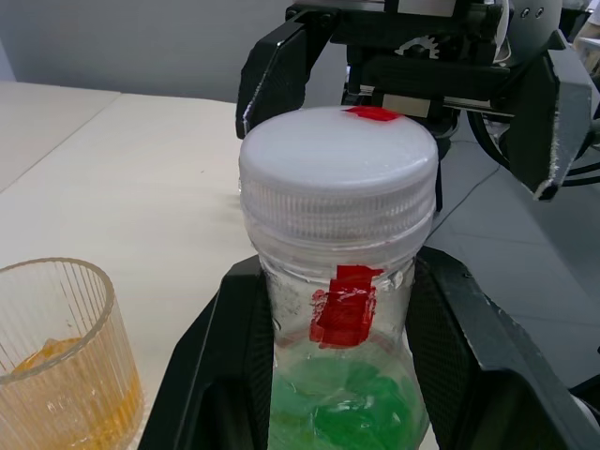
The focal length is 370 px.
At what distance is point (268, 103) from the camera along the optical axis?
0.340 ft

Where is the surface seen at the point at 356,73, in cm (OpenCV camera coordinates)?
(2.3, -6.0, 14.8)

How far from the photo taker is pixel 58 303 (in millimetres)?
186

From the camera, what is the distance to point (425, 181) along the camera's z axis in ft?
0.20

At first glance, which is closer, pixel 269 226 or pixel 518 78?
pixel 269 226

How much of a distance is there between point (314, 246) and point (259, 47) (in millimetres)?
70

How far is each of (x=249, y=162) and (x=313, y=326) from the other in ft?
0.12

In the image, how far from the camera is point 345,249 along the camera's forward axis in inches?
2.42

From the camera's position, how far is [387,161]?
6.1cm

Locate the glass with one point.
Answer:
(55, 366)

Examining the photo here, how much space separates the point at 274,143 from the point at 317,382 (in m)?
0.06

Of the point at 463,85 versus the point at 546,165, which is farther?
the point at 463,85

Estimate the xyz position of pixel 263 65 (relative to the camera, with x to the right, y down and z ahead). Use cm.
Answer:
(-0.9, -4.3, 10.0)

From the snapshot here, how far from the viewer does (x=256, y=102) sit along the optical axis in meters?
0.10

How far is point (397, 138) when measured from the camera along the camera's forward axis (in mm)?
68

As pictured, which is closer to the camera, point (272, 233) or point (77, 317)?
point (272, 233)

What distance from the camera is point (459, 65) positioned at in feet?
0.43

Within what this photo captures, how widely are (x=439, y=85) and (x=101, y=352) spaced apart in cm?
17.5
